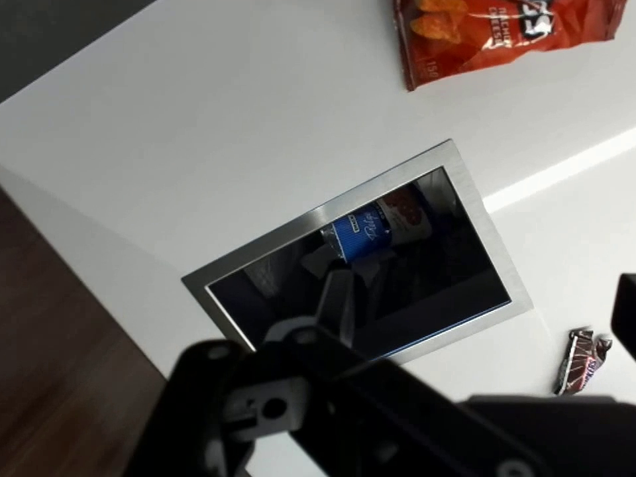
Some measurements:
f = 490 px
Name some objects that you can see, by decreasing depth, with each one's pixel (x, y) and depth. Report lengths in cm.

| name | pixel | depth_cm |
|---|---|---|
| small brown candy bar | [584, 356] | 48.5 |
| red chip bag | [439, 38] | 34.5 |

